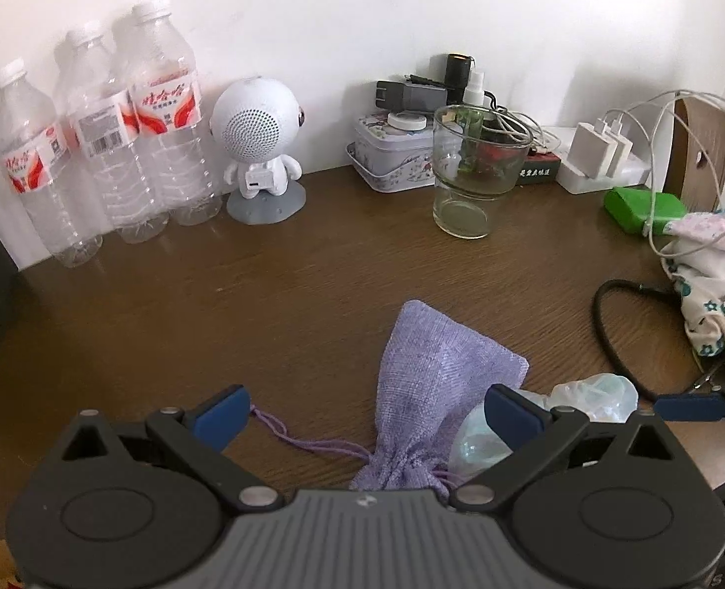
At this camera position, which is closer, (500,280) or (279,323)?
(279,323)

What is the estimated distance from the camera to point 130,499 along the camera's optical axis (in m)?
0.050

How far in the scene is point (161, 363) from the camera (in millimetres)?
244

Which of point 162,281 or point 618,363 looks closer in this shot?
point 618,363

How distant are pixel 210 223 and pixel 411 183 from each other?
0.698ft

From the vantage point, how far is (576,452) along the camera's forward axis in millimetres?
79

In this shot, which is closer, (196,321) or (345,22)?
(196,321)

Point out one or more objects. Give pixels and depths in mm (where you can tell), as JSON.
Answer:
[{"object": "green block", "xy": [644, 209], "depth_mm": 349}, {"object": "dark brown wooden counter", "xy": [272, 311], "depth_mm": 279}, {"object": "patterned tin", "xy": [396, 157], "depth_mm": 354}, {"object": "clear stacked glass cup", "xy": [475, 172]}, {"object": "loose purple cord", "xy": [293, 441]}]

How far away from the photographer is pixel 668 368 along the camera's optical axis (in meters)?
0.243

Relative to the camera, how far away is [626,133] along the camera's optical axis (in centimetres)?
55.7

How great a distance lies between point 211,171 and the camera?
1.040ft

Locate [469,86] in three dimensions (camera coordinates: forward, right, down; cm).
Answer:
(34.6, 11.5, -22.6)

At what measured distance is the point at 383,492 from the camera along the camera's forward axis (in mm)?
60

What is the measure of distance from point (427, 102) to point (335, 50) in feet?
0.360

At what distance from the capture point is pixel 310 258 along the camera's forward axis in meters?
0.317

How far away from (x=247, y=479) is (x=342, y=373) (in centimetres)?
18.3

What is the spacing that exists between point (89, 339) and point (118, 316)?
0.115 feet

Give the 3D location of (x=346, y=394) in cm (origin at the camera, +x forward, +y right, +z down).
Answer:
(23.6, -1.1, 6.5)
